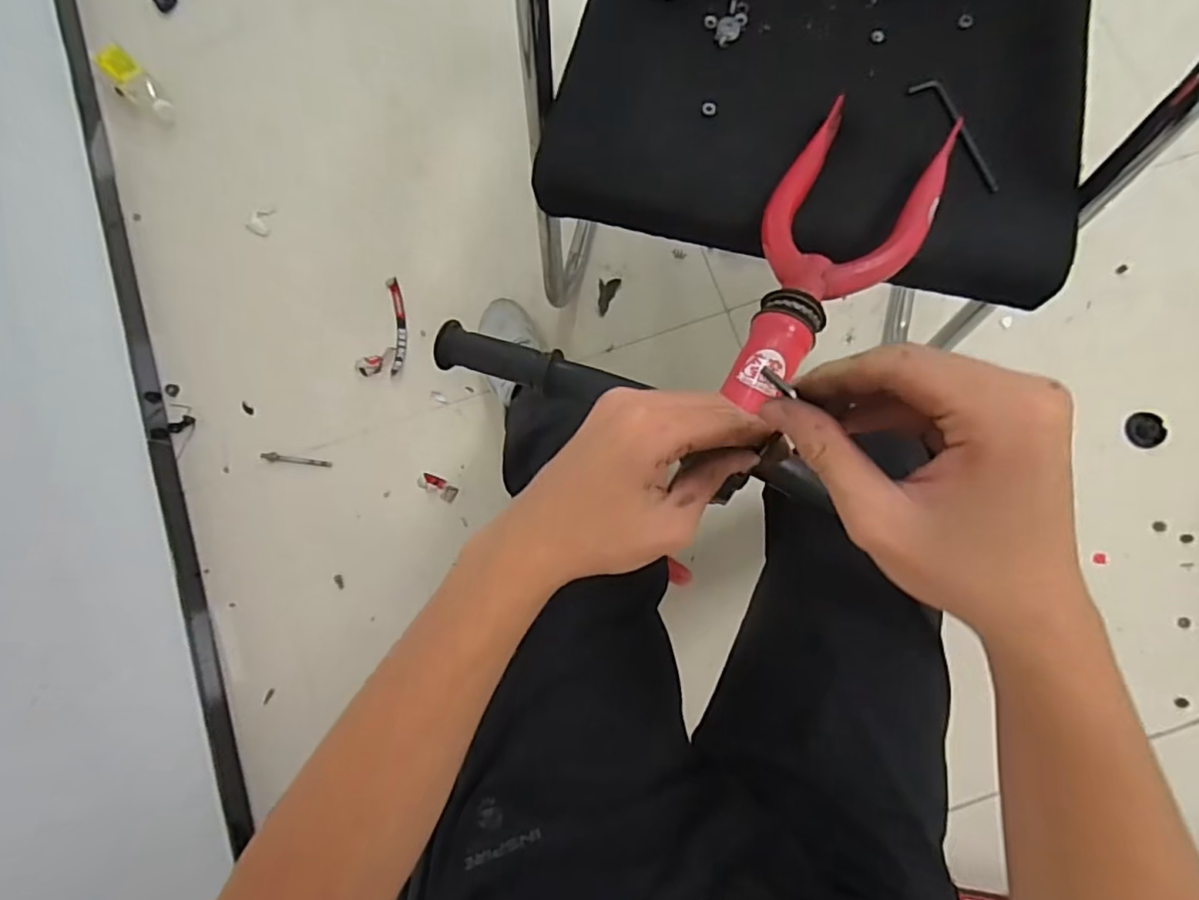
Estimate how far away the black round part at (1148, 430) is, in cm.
95.8
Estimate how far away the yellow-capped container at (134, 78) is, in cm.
109.1
